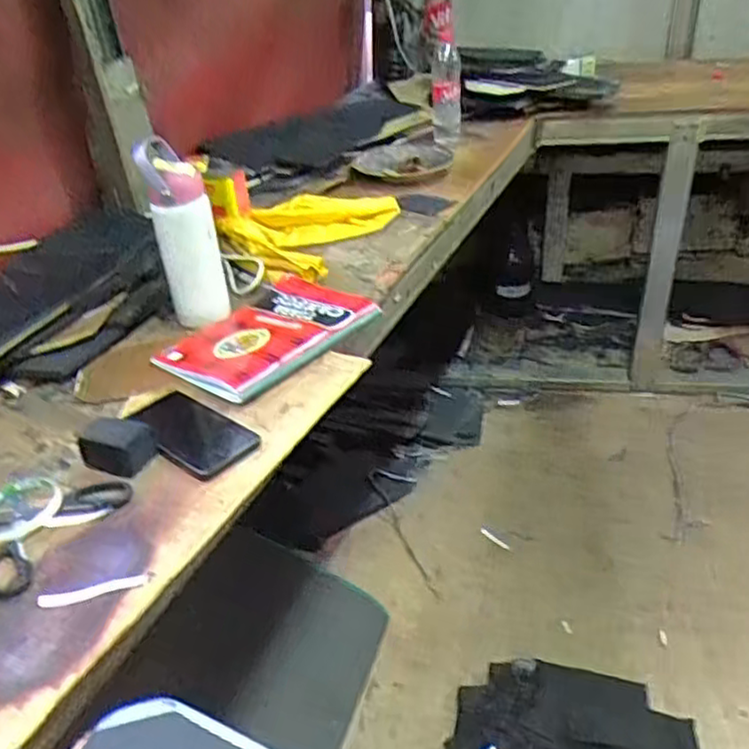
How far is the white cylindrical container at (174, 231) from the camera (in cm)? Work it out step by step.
Opposite edges: (158, 136), (209, 324)
Real span ≈ 26.1 cm
Span in the image = √((209 − 158)² + (324 − 136)²) = 195 px
Focal length ≈ 710 px
Depth = focal length × real span / span in the image = 710 × 26.1 / 195 = 95.0 cm
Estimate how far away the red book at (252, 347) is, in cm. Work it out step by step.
Opposite edges: (151, 361), (381, 311)
Real span ≈ 30.8 cm
Span in the image = √((381 − 151)² + (361 − 311)²) = 235 px
Depth = focal length × real span / span in the image = 710 × 30.8 / 235 = 93.1 cm
